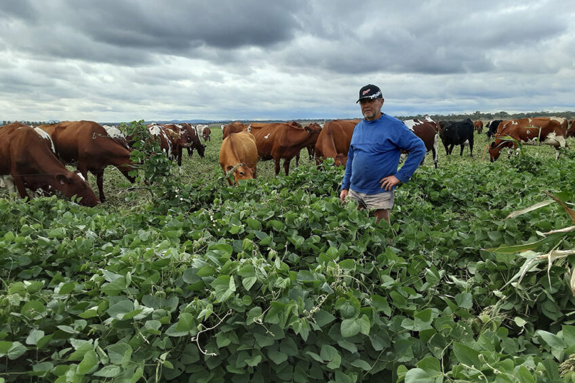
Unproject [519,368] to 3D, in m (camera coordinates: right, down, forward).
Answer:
(0.82, 0.62, 1.08)

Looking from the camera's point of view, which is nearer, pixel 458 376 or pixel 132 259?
pixel 458 376

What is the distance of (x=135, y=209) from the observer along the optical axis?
422 cm

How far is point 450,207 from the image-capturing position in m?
5.45

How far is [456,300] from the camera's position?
1899mm

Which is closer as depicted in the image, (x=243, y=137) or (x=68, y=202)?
(x=68, y=202)

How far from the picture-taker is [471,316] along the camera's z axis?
188 centimetres

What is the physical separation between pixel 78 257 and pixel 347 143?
10142mm

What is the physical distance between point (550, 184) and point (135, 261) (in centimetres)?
671

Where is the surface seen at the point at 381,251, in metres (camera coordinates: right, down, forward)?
(0.82, 0.53, 2.68)

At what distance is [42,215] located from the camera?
3457mm

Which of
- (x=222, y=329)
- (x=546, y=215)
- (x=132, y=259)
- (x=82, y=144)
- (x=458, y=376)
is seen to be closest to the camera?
(x=458, y=376)

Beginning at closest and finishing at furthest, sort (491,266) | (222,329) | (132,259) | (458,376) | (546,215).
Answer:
1. (458,376)
2. (222,329)
3. (132,259)
4. (491,266)
5. (546,215)

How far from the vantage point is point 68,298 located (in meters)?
1.78

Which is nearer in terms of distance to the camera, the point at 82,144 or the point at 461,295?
the point at 461,295

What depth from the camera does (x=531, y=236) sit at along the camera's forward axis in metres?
2.56

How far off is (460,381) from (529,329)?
3.53 feet

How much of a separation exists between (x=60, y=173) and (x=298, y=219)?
6.74 meters

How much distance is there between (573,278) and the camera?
1.62 m

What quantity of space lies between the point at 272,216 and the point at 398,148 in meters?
1.83

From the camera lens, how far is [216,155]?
878 inches

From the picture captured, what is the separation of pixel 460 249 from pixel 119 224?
3.46m

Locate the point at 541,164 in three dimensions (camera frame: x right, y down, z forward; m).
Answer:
(6.76, -0.72, 8.19)
